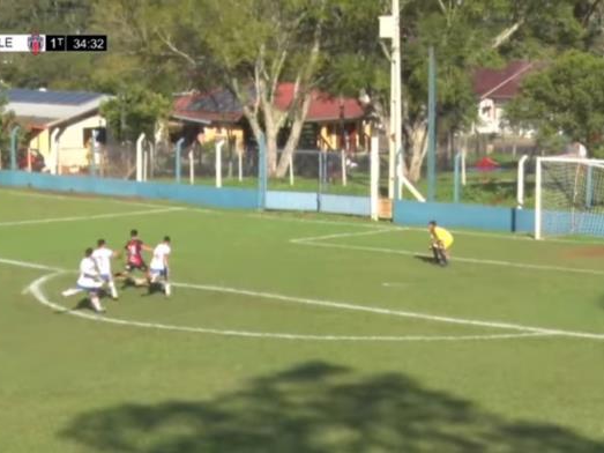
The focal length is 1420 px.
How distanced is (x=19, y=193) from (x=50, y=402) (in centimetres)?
3184

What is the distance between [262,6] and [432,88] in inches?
580

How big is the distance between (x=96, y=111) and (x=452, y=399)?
50.6 meters

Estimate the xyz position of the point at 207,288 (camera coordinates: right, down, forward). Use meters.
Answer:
(-1.78, 1.16, 26.81)

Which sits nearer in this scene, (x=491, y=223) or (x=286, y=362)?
(x=286, y=362)

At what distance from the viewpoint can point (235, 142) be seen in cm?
6515

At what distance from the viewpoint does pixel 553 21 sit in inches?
2008

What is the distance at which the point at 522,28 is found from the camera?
171ft

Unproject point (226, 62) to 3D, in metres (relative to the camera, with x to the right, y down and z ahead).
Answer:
(-2.70, -5.88, 51.20)

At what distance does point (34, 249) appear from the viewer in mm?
33184

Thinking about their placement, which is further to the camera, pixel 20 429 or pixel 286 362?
pixel 286 362

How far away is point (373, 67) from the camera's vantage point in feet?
168

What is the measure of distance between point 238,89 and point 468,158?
9.87m

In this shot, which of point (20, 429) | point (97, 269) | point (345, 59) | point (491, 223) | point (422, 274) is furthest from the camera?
point (345, 59)

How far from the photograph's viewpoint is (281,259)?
31113 millimetres

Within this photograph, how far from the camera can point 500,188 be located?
145 ft

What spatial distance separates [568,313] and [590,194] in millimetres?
13470

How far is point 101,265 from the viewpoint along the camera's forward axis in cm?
2380

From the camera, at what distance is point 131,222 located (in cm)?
3915

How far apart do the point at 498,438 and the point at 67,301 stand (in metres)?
12.2

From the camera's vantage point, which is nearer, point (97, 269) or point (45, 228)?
point (97, 269)

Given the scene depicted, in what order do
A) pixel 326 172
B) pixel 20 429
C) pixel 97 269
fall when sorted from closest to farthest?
pixel 20 429 < pixel 97 269 < pixel 326 172

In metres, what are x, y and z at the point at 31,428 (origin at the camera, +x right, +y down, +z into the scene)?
(-2.98, 2.22, 15.75)
